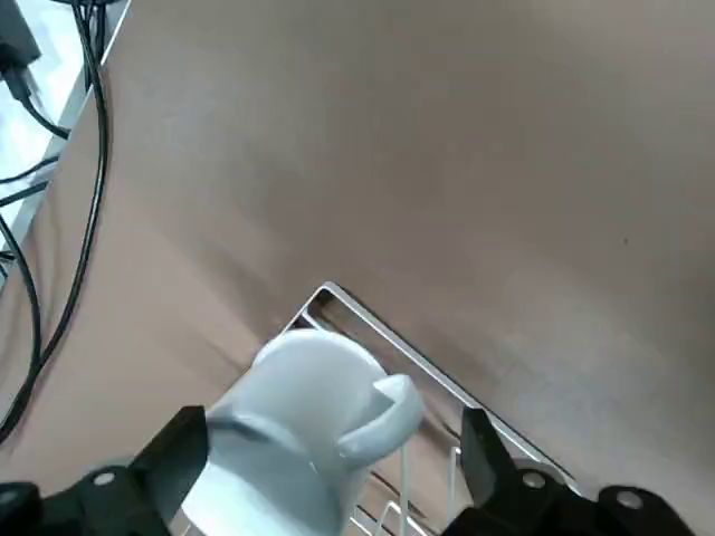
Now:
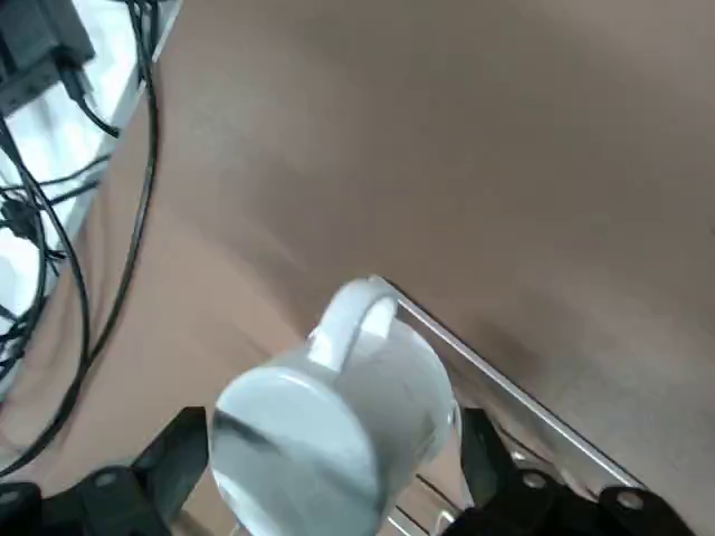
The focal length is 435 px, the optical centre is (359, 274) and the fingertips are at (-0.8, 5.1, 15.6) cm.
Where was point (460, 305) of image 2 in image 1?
[407, 307]
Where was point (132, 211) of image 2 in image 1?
[84, 212]
